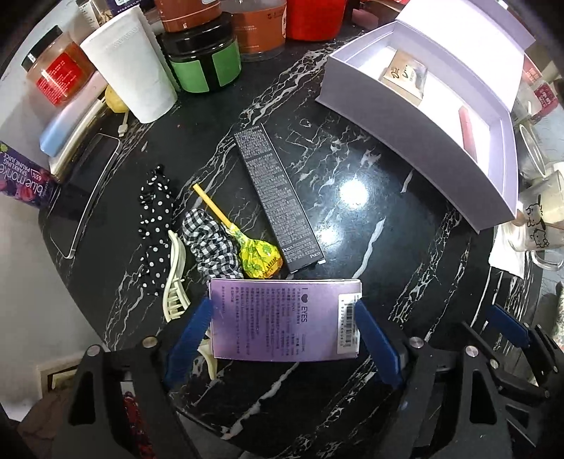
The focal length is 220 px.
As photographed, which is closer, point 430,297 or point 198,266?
point 198,266

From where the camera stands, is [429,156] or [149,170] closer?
[429,156]

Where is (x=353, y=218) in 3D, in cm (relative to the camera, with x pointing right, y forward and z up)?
(5.6, 16.1, 1.6)

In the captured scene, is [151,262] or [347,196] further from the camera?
[347,196]

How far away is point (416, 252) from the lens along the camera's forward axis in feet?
0.516

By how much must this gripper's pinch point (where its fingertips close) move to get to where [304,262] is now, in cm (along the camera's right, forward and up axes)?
(1.5, 0.6, 2.0)

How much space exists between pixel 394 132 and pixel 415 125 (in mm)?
23

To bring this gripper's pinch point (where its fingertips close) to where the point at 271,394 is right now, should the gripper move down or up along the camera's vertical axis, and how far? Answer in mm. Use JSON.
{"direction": "down", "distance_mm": 87}

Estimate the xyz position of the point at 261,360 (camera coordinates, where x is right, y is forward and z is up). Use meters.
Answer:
(-0.011, 0.111, -0.071)

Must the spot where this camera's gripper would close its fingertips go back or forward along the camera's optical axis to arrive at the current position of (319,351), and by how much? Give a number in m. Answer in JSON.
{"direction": "back", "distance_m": 0.018}

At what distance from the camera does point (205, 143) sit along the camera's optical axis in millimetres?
172

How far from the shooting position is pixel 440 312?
0.148 m

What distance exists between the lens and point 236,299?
4.58 inches

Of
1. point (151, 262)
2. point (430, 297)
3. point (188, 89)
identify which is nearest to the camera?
point (151, 262)

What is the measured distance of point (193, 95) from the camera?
0.183 metres

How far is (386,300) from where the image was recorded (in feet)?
0.494

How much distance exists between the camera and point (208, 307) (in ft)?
0.346

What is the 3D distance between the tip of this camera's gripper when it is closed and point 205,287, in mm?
60

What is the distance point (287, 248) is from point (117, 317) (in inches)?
6.51

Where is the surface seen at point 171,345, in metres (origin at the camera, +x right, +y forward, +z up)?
(-0.042, 0.068, -0.041)

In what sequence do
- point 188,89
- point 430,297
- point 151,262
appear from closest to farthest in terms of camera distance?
point 151,262 → point 430,297 → point 188,89

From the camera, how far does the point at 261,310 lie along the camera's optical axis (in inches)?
4.56

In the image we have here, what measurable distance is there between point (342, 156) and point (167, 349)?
0.589 feet

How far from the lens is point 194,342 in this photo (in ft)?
0.269

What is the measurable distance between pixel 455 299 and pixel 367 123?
185 mm

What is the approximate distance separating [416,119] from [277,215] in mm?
134

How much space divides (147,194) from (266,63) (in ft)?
0.651
